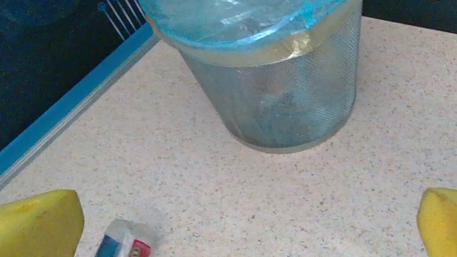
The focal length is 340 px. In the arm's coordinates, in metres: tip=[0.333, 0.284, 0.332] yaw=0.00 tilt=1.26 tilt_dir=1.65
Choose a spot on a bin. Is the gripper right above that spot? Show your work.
Bin: pixel (266, 38)
Going straight down, the gripper lands: below the picture
Error right in the picture ≈ -0.004 m
Error up in the picture ≈ 0.193 m
Picture right, in the arm's axes = (cos(yaw), sin(yaw)) = (cos(0.00), sin(0.00)) = (1.000, 0.000)
Picture up, in the arm's axes = (-sin(yaw), cos(yaw)) = (0.000, 1.000)
Move = error right * picture right + error up * picture up = -0.004 * (1.000, 0.000) + 0.193 * (0.000, 1.000) = (-0.004, 0.193) m
Goal = tip + move = (0.333, 0.284) + (-0.004, 0.193) = (0.329, 0.477) m
Length of the move = sqrt((-0.004)^2 + 0.193^2) = 0.193 m
Lined up (within 0.02 m)? 0.193 >= 0.02, so no
